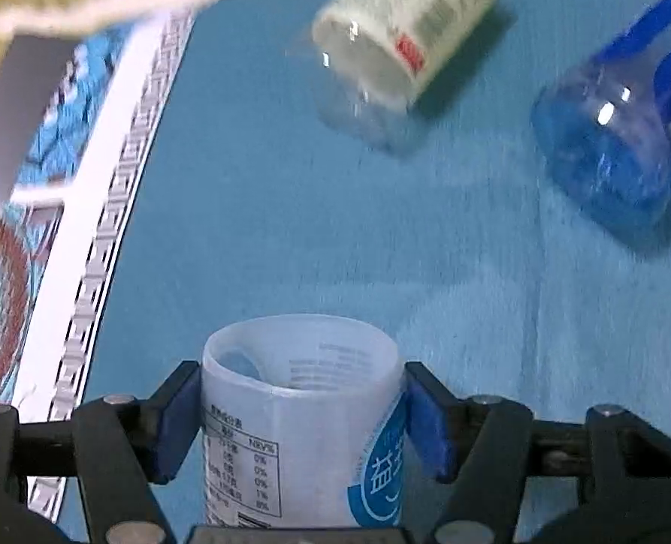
- the spot at (541, 245) distance to camera: 22.3 centimetres.
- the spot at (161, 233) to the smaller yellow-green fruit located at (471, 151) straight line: Not visible.
- white labelled cup pixel: (302, 425)
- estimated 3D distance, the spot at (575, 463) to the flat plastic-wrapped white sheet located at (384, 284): Can't see any flat plastic-wrapped white sheet.
